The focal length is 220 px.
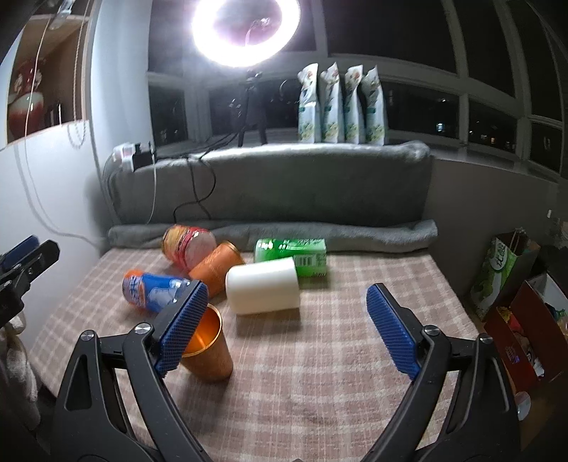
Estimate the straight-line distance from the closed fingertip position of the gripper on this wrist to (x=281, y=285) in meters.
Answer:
0.149

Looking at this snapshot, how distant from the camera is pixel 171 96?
0.877 meters

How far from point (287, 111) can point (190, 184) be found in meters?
0.842

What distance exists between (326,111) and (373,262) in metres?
0.402

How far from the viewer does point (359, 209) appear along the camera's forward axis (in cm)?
43.4

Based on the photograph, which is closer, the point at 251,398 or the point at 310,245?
the point at 251,398

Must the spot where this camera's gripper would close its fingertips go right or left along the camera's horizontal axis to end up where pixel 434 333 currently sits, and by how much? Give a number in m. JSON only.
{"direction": "right", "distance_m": 0.057}

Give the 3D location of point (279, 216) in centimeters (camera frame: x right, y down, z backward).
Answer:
(-1.2, -1.7, -46.3)

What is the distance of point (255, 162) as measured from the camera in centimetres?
41.8

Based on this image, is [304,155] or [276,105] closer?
[304,155]

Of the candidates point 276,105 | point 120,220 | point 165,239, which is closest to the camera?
point 165,239

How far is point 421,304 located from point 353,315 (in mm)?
113

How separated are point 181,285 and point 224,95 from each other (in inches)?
45.13

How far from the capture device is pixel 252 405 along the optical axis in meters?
0.173

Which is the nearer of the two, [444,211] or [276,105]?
[444,211]

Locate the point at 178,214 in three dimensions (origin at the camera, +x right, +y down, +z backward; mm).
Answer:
(-261, -27, -494)

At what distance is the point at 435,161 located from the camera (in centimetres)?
36.6

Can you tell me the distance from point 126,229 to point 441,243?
0.823m

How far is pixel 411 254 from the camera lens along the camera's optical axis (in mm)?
386

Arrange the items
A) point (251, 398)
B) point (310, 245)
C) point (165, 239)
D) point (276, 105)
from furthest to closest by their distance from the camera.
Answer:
1. point (276, 105)
2. point (165, 239)
3. point (310, 245)
4. point (251, 398)

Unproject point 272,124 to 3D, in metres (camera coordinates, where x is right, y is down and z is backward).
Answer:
(-0.072, -0.554, -1.118)

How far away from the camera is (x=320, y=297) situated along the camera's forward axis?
1.061ft

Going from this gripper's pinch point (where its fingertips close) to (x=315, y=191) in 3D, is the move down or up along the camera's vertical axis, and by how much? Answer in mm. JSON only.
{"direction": "up", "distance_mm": 104}

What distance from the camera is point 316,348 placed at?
0.793 ft

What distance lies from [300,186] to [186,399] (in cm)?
40.4

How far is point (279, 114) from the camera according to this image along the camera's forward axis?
1086mm

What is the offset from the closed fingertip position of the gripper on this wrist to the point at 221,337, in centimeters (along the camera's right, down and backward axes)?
(-6.1, 7.0, -5.2)
